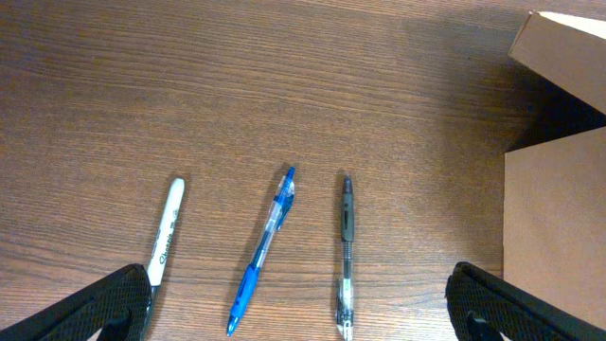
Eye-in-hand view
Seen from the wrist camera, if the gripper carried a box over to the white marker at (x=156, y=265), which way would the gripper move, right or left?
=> left
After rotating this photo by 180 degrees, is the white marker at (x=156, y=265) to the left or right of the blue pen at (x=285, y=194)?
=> right
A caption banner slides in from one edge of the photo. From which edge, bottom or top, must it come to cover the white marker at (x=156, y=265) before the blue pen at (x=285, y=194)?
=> bottom
